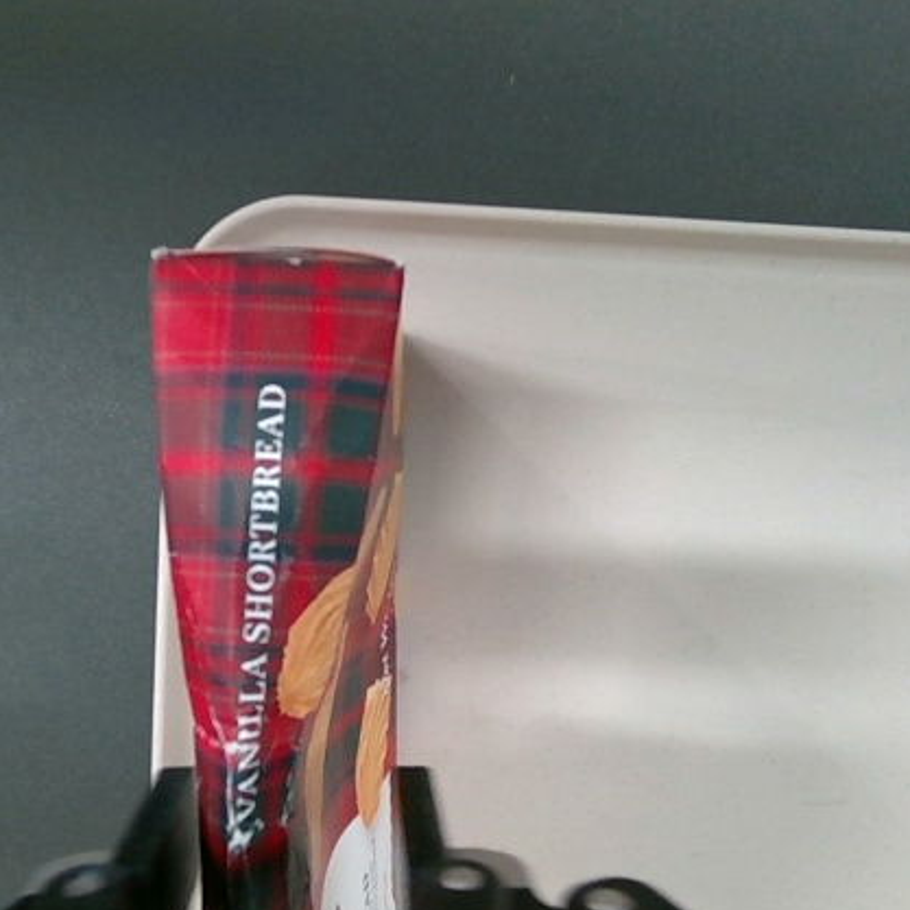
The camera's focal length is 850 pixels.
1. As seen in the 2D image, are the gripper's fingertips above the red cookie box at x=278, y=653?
no
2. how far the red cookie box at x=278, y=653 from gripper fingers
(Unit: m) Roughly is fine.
approx. 0.05 meters
